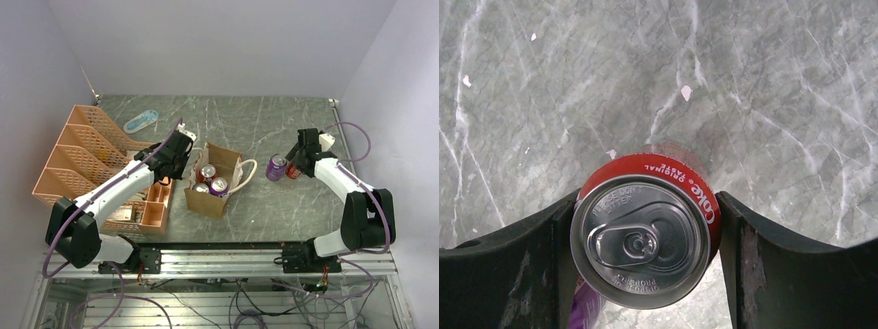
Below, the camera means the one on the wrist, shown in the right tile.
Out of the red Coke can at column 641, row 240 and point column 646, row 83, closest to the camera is the red Coke can at column 641, row 240.
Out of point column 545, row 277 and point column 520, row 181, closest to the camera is point column 545, row 277.
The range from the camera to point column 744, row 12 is 18.7 centimetres.
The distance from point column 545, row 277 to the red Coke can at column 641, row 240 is 4.0 centimetres.
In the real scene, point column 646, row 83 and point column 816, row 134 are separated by 13.0 centimetres, point to point.
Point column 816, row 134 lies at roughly 19.1 centimetres from the camera.
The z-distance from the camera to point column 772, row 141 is 19.7 centimetres.
